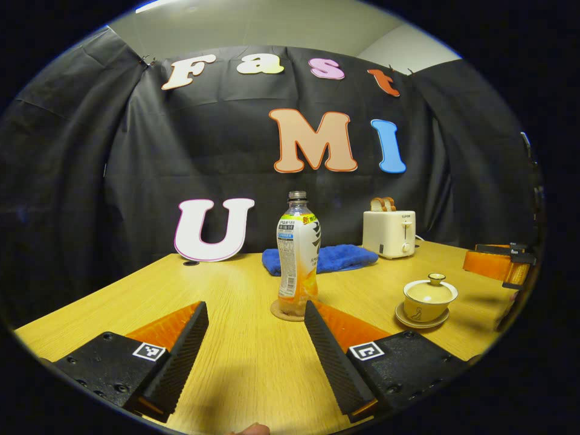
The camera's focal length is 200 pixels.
Could you work out the distance between the surface at (x=249, y=97) and the table @ (x=233, y=362) (inches)? Digits only.

39.1

Could you work out the distance between the surface at (x=205, y=362) and the surface at (x=144, y=217) (inches)? Digits only.

28.1

Could you work out the distance between the surface at (x=390, y=154) and the surface at (x=293, y=298) (inches)? Digits only.

32.8

Could you work out the distance between the surface at (x=119, y=172) and the surface at (x=318, y=194) (inches)? Digits only.

33.6

In this picture, how far from the camera is the table @ (x=233, y=362) (inches)? Digits only.

5.7

What's the z-distance of the surface at (x=293, y=298) from the camera (inches)? Digits only.

10.2

